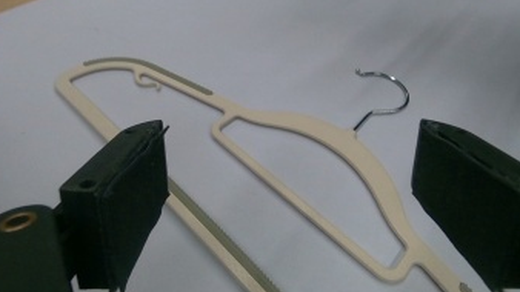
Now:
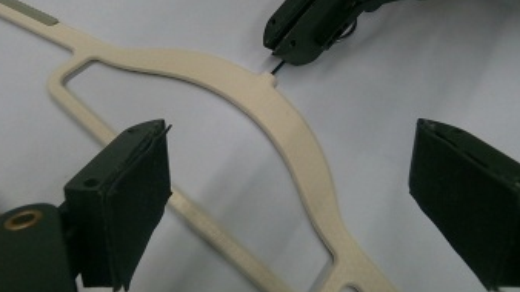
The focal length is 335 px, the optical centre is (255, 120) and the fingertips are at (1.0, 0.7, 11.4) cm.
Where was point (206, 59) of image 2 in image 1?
[309, 119]
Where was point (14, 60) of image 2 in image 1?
[188, 116]
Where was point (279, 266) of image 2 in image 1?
[369, 248]
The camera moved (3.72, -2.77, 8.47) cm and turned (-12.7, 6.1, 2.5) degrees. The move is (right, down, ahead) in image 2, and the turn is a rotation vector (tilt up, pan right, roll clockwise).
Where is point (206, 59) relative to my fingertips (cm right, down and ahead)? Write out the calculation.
Same point in image 1: (309, 119)
Lens distortion: small
Corrected for the turn = (309, 119) rotated by (12.7, -6.1, -2.5) degrees = (272, 42)
Shift in x = 272 − 206 = 66 px
Pixels from centre = 272 − 255 = 17 px
Depth = (focal length × move right − pixels from centre × move ahead) / shift = (335 × 3.72 − 17 × 8.47) / 66 = (1246.2 − 143.99) / 66 = 1102.21 / 66 = 16.7 cm
Right of the camera = (x − centre x) × depth / focal length = (206 − 255) × 16.7 / 335 = -2.4 cm
Down from the camera = (y − centre y) × depth / focal length = (59 − 120) × 16.7 / 335 = -3.0 cm
From the fingertips = (right, down, depth) − fingertips = (-2.4, -3.0, 16.7) − (1.0, 0.7, 11.4) = (-3.4, -3.7, 5.3) cm
Between the fingers? no
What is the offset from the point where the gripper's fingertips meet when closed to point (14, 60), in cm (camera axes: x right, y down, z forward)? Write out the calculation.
Same point in image 1: (188, 116)
Lens distortion: small
Corrected for the turn = (188, 116) rotated by (12.7, -6.1, -2.5) degrees = (146, 43)
Shift in x = 146 − 14 = 132 px
Pixels from centre = 146 − 255 = -109 px
Depth = (focal length × move right − pixels from centre × move ahead) / shift = (335 × 3.72 − (-109) × 8.47) / 132 = (1246.2 − (-923.23)) / 132 = 2169.43 / 132 = 16.4 cm
Right of the camera = (x − centre x) × depth / focal length = (14 − 255) × 16.4 / 335 = -11.8 cm
Down from the camera = (y − centre y) × depth / focal length = (60 − 120) × 16.4 / 335 = -2.9 cm
From the fingertips = (right, down, depth) − fingertips = (-11.8, -2.9, 16.4) − (1.0, 0.7, 11.4) = (-12.8, -3.6, 5.0) cm
Between the fingers? no
